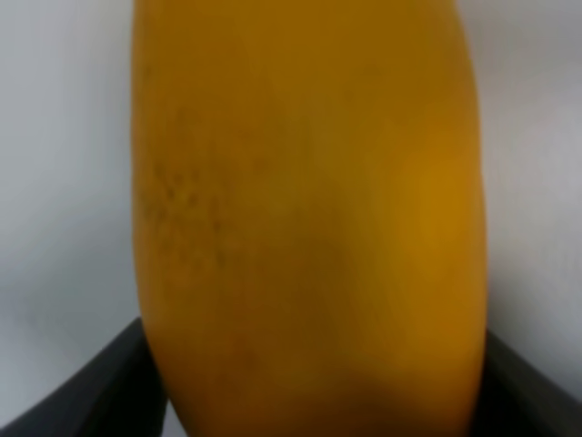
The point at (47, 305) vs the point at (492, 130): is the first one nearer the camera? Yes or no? No
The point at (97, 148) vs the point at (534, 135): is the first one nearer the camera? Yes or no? No
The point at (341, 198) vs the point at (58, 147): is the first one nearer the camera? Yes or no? Yes
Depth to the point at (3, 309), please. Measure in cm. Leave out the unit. 18.8
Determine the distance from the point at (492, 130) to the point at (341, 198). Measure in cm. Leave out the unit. 5.4
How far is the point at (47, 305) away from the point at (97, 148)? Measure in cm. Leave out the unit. 5.7
